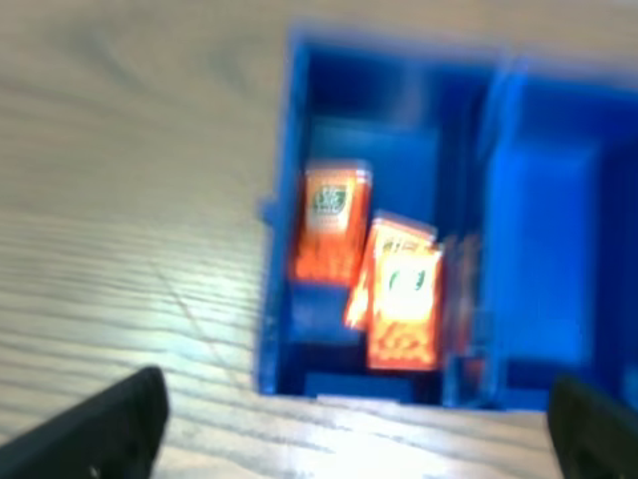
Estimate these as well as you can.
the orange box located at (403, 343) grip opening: 4 centimetres
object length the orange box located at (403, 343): 6 centimetres
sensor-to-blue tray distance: 26 centimetres
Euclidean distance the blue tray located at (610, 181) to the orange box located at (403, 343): 16 centimetres
